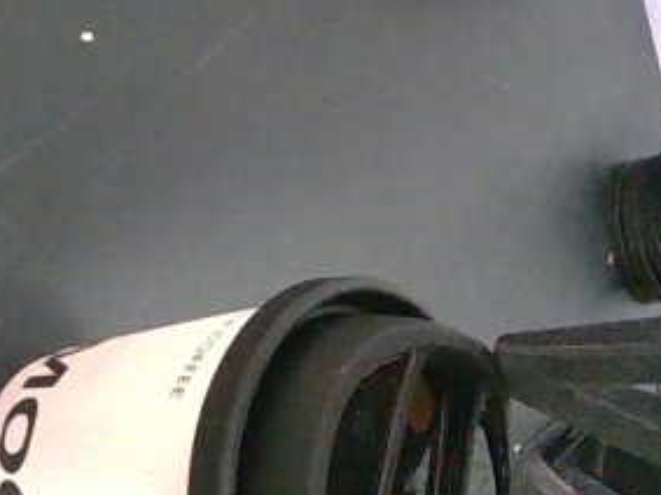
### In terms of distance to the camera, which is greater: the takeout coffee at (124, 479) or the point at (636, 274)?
The point at (636, 274).

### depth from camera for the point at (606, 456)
~482 mm.

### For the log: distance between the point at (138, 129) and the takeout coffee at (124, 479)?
~144 mm.

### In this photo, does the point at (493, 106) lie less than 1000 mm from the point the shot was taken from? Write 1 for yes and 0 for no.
1

